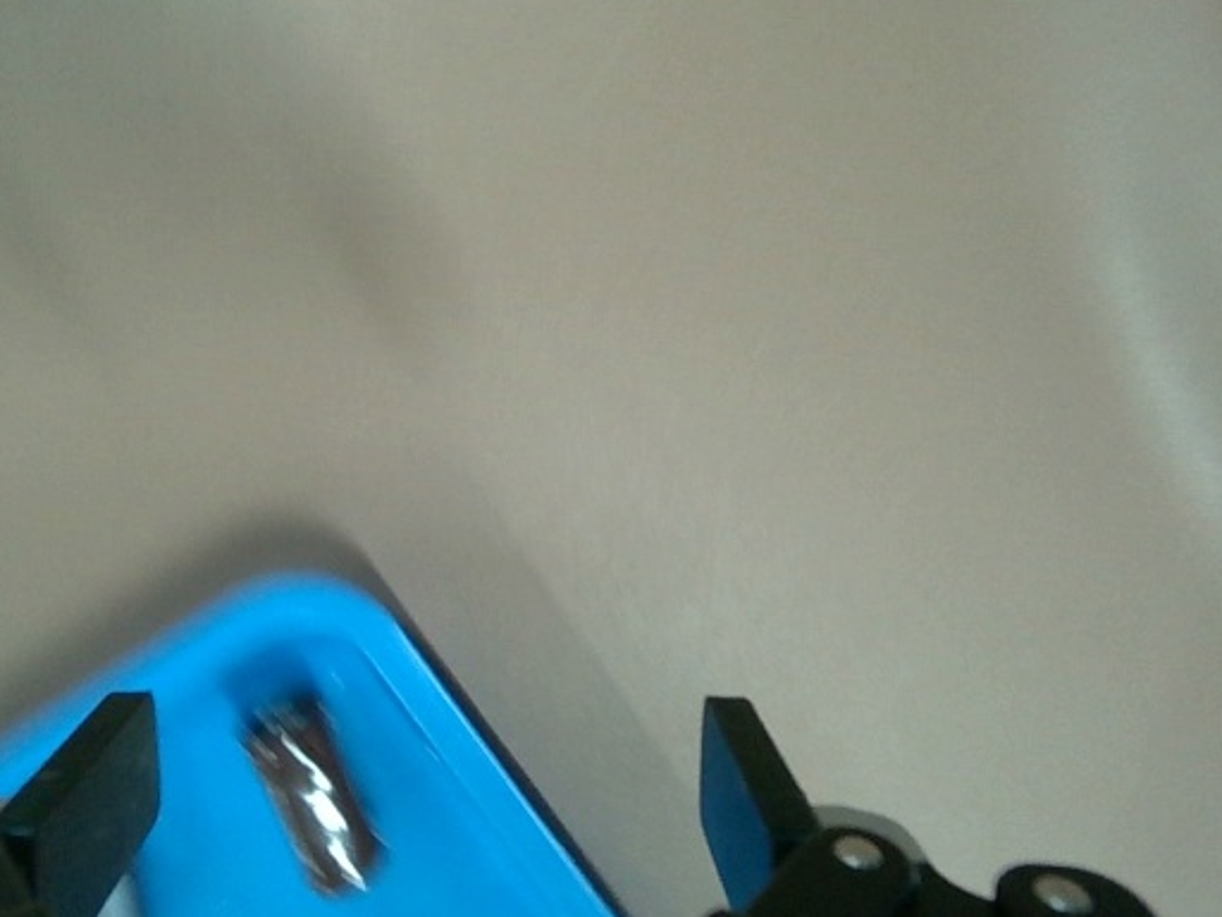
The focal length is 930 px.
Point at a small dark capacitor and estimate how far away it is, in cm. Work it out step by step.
Location: (313, 794)
Edges: (280, 809), (349, 781)
Size in the image = sqrt((349 - 280)^2 + (809 - 781)^2) = 74 px
Actual size ≈ 2.4 cm
Depth = focal length * actual size / size in the image = 930 * 2.4 / 74 = 30.2 cm
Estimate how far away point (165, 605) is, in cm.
30.5
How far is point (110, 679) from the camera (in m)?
0.308
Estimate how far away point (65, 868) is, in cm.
11.8
